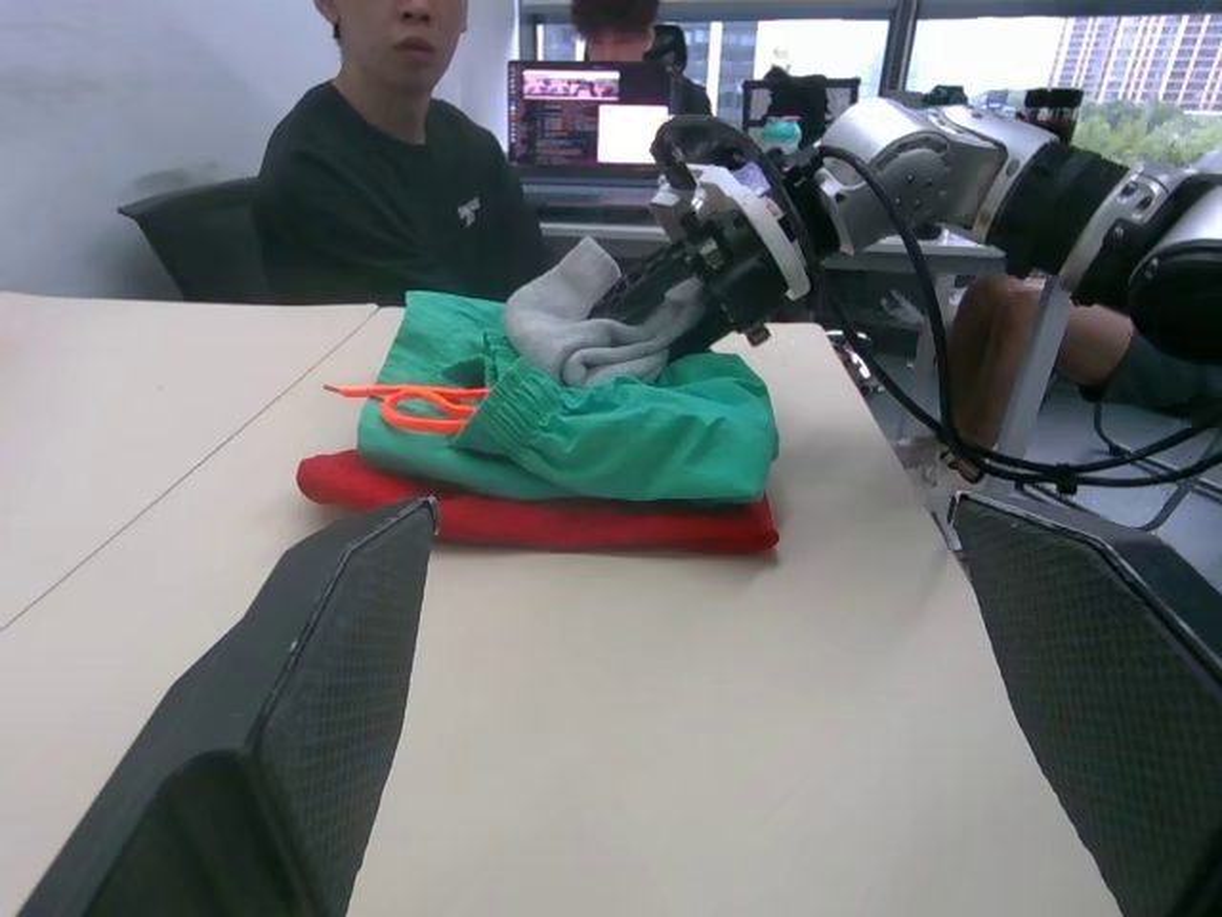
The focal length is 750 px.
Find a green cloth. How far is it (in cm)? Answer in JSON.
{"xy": [694, 434], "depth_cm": 33.5}
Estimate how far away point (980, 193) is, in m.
0.365
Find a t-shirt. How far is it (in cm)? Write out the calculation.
Pixel: (367, 218)
Edge pixels: (256, 193), (522, 193)
Size in the image = 522 − 256 = 266 px
Physical size ≈ 33.5 cm
Distance from the camera = focal length × physical size ÷ size in the image = 750 × 33.5 ÷ 266 = 94.5 cm
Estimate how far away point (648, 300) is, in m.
0.398
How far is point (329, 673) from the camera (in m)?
0.067
